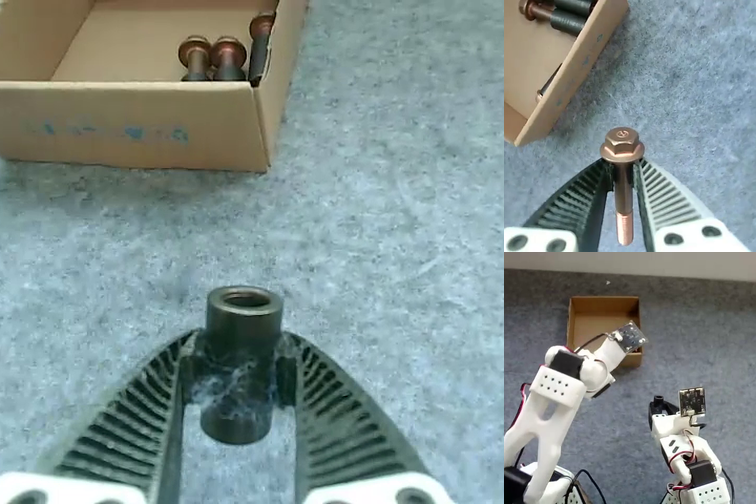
Question: In this picture, how far from the camera is the dark sleeve seen at column 245, row 310 in centimetres? Leave out the unit.
Answer: 10.5

Question: How far off is point column 377, row 224 from whoever took this picture in centimetres? Leave out the unit.
Answer: 20.6

Question: Guess how far point column 125, row 19 is from the lens. I need it in centimetres. Leave out the unit.
Answer: 31.9

Question: Of point column 195, row 184 and point column 314, row 44, which one is farther from the camera?
Answer: point column 314, row 44

